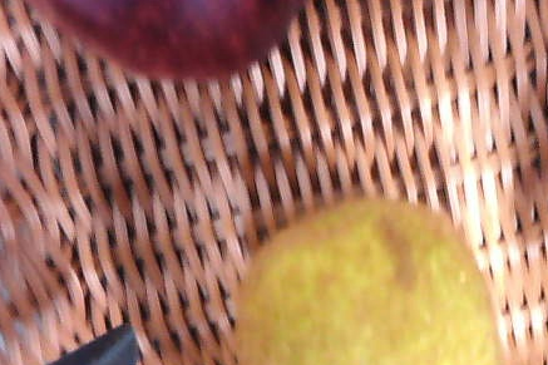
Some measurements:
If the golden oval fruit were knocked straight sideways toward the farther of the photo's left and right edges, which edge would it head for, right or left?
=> Left.
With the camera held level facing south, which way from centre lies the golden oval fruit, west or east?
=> West.
